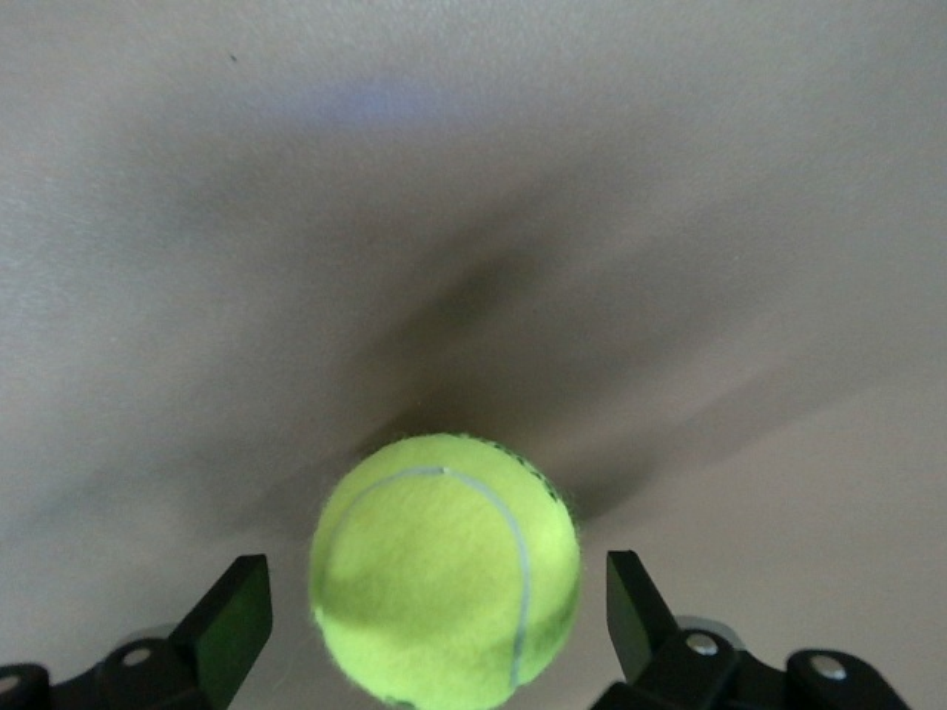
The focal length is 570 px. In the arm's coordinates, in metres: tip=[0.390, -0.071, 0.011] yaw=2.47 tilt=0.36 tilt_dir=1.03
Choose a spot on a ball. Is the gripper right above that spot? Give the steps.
Ball: at (443, 570)
Where the gripper would land: (439, 523)
Error right in the image ≈ 0.002 m
Error up in the image ≈ 0.033 m (measured parallel to the ground, though from here the point appears below the landing spot)
Image right, in the arm's axes = (cos(yaw), sin(yaw)) = (cos(2.47), sin(2.47)) = (-0.783, 0.622)
Image up, in the arm's axes = (-sin(yaw), cos(yaw)) = (-0.622, -0.783)
Move = error right * image right + error up * image up = 0.002 * (-0.783, 0.622) + 0.033 * (-0.622, -0.783) = (-0.022, -0.025) m
New position = tip + move = (0.390, -0.071) + (-0.022, -0.025) = (0.368, -0.096) m
Distance to move = sqrt((-0.022)^2 + (-0.025)^2) = 0.033 m
Lined up (within 0.02 m)? 0.033 >= 0.02, so no
